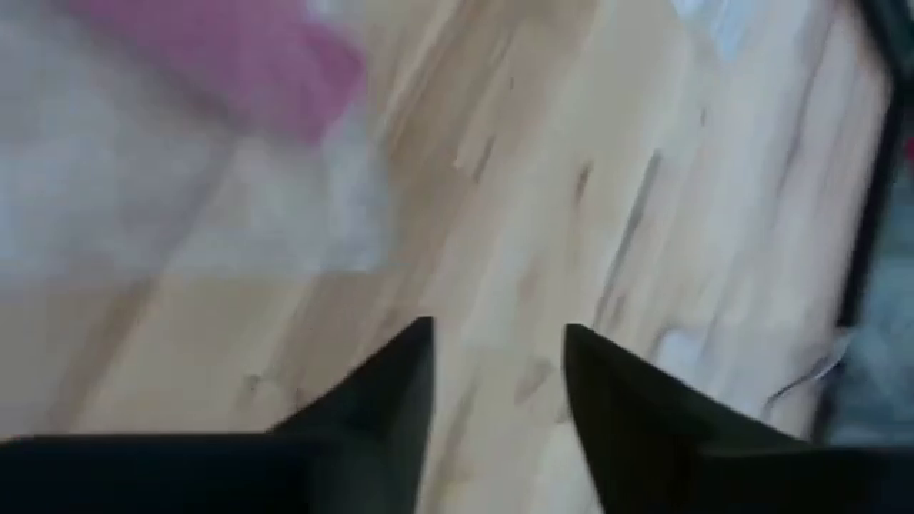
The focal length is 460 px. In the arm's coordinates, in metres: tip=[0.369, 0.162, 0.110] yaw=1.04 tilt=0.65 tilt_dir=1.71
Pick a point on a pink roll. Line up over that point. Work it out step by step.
Pink roll: pixel (252, 49)
Going straight down, the gripper lands at: (352, 305)
Offset right in the picture ≈ -0.045 m
Offset up in the picture ≈ 0.104 m
Picture right, in the arm's axes = (cos(yaw), sin(yaw)) = (cos(1.04), sin(1.04)) = (0.506, 0.862)
Picture up, in the arm's axes = (-sin(yaw), cos(yaw)) = (-0.862, 0.506)
Move = offset right * picture right + offset up * picture up = -0.045 * (0.506, 0.862) + 0.104 * (-0.862, 0.506) = (-0.112, 0.014) m
Goal = tip + move = (0.369, 0.162) + (-0.112, 0.014) = (0.257, 0.176) m
Distance to move = sqrt((-0.112)^2 + 0.014^2) = 0.113 m
Lined up to begin with (within 0.02 m)? 0.113 >= 0.02, so no
